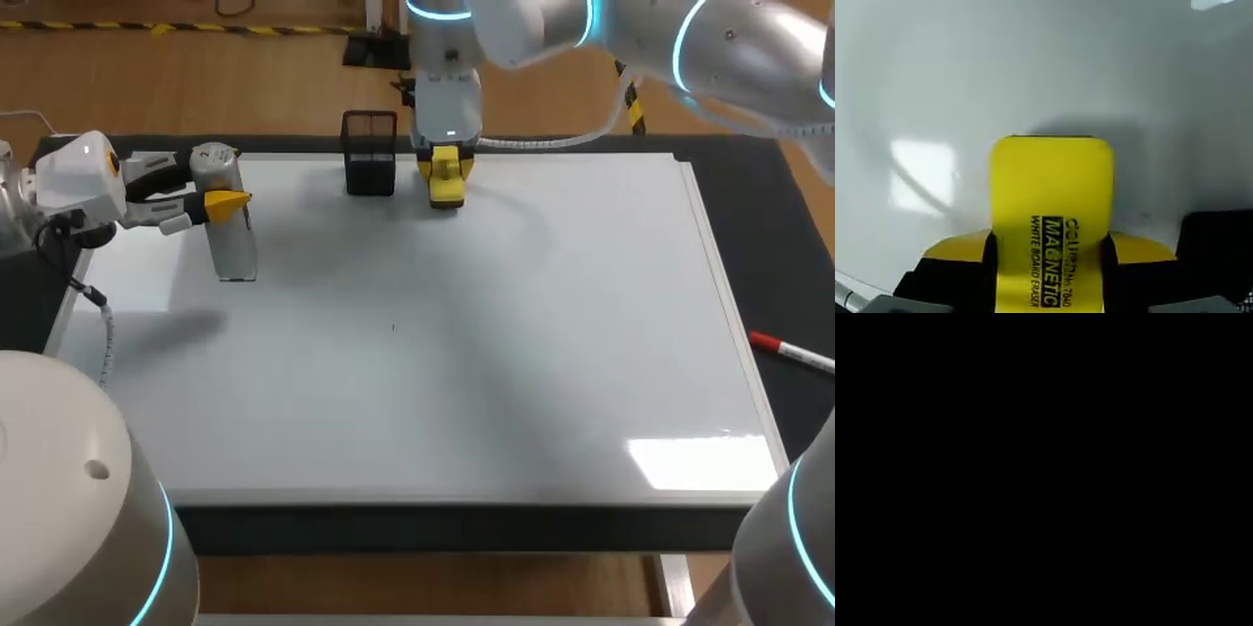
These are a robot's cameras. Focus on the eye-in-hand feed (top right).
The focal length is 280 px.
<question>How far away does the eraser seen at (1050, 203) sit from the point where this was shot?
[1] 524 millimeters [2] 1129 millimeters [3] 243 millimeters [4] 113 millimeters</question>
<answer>4</answer>
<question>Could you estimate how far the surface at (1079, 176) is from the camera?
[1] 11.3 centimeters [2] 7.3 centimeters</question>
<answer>1</answer>
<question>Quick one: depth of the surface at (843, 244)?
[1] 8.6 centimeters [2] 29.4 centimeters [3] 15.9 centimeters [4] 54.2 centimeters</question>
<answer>3</answer>
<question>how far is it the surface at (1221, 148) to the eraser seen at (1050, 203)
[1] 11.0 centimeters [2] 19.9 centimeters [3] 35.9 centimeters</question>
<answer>1</answer>
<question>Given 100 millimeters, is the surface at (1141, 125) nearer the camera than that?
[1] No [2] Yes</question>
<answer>1</answer>
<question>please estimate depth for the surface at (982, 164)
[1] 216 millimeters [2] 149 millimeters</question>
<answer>2</answer>
